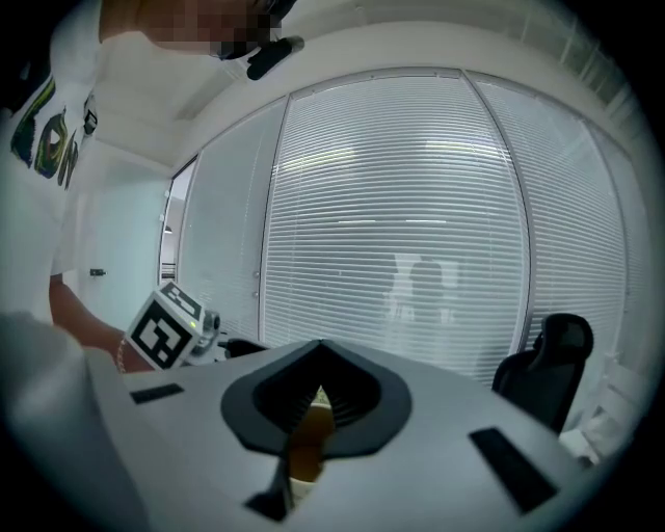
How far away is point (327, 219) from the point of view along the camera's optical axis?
0.61 meters

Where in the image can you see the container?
[303,449]

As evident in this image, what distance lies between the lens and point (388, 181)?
53.0 centimetres

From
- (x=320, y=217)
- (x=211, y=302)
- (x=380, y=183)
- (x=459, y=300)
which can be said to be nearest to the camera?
(x=459, y=300)

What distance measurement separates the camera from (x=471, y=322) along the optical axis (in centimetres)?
41.2

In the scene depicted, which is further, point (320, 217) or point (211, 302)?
point (211, 302)

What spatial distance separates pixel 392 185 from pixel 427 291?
1.303ft

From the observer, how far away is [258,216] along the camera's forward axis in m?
0.74

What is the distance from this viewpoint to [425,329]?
0.47 m

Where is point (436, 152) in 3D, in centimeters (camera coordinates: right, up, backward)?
(40.9, 42.9, -46.2)

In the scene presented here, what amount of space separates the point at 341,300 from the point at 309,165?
611 millimetres

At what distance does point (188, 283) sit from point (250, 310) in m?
0.80

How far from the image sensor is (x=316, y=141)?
2.127 feet

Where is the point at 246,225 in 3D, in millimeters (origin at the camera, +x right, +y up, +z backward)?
(-447, 199, -766)

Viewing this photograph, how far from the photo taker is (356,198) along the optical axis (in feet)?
1.87

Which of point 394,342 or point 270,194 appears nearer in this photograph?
point 394,342

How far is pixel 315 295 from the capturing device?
60.8cm

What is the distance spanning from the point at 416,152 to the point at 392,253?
41.6 cm
